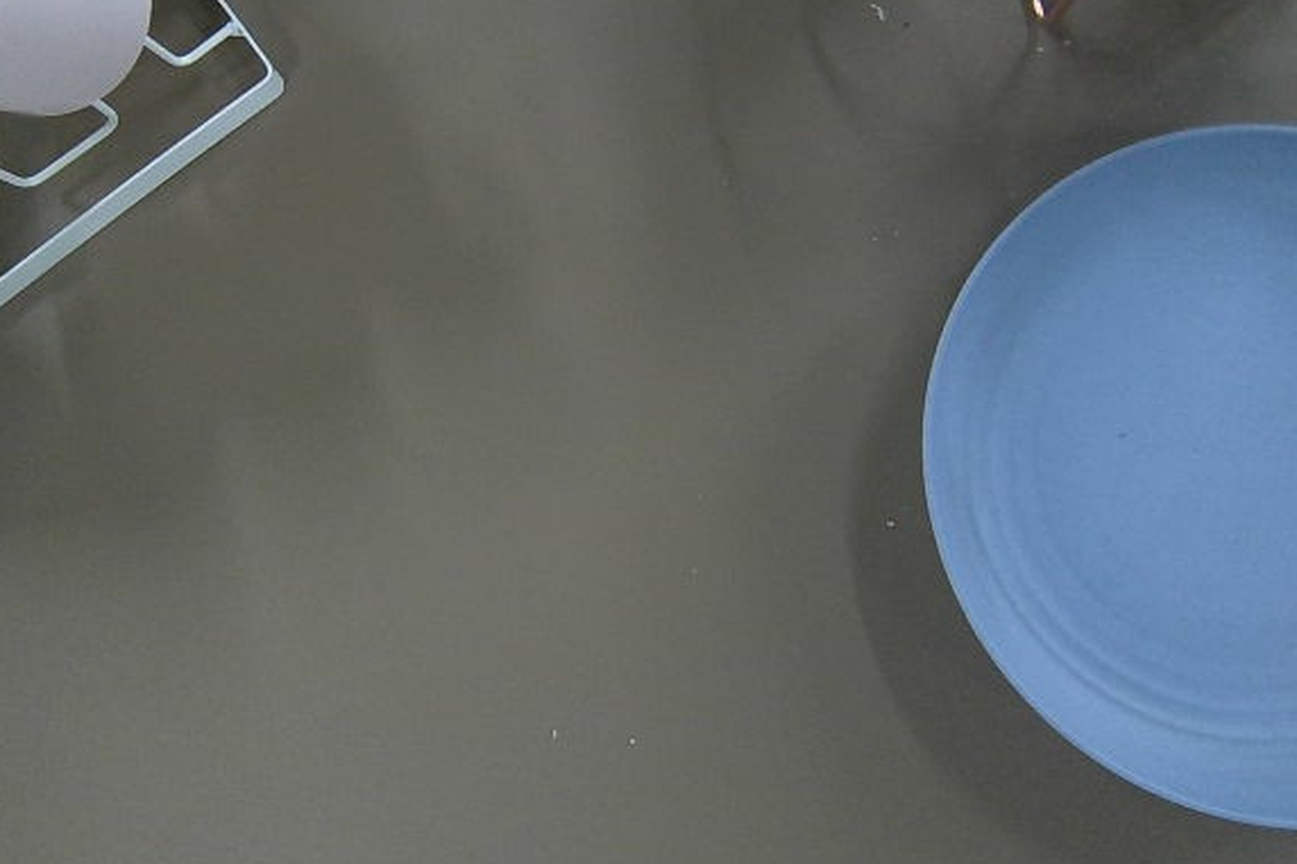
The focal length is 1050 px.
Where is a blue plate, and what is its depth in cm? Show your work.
Position in the image: (1112, 400)
Opposite edges: (1109, 157), (1109, 767)
Span in the image = 767 - 157 = 610 px
Physical span ~ 20.1 cm
Distance from the camera = focal length * physical span / span in the image = 1050 * 20.1 / 610 = 34.6 cm
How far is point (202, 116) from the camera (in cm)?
40.3
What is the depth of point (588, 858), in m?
0.359
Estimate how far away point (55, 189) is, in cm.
40.2
